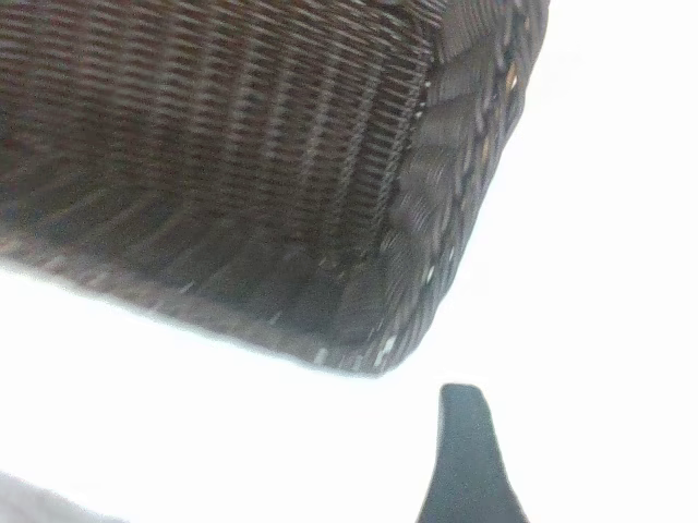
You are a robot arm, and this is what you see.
Operator: Tell me how far into the scene pixel (397, 281) sits, measured from the camera. Use cm. Round it.
Robot: approximately 30 cm
Operator: Tell me how far into the scene pixel (387, 355) sits, measured from the camera. Use cm. Round it.
Robot: approximately 27 cm
Operator: Tell me how far into the scene pixel (245, 235) sits, measured from the camera. Use cm. Round it.
Robot: approximately 37 cm
Operator: Tell me how far into the scene pixel (50, 155) sits, measured from the camera. Use cm. Round it.
Robot: approximately 38 cm
Operator: Tell me how far into the scene pixel (204, 63) sits, measured from the camera. Use cm. Round it.
Robot: approximately 36 cm
Operator: Tell me how far into the scene pixel (51, 339) sits, measured from the camera. Use cm. Round it.
Robot: approximately 42 cm
